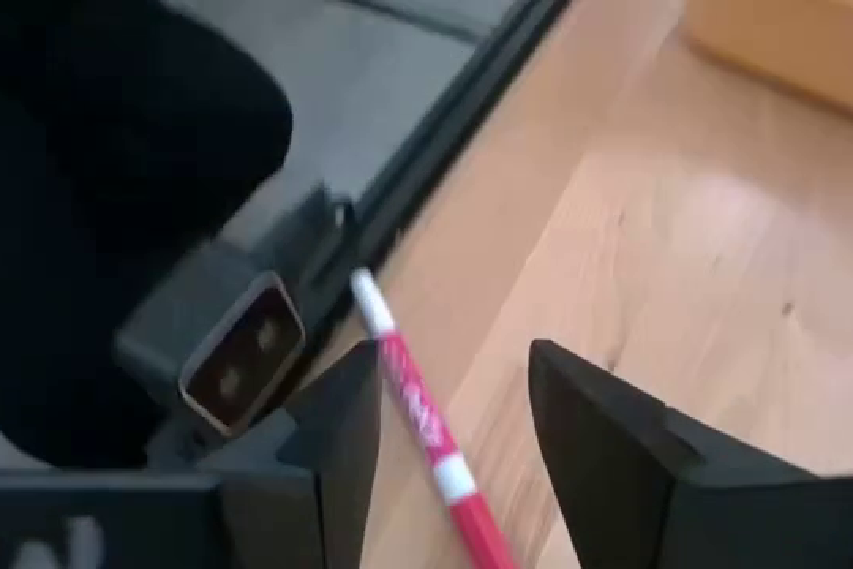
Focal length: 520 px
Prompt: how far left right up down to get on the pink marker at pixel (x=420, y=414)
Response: I'd say 0.3 cm to the left and 5.5 cm down.

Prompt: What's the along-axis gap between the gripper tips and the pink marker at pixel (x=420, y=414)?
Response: That'd be 6.3 cm.

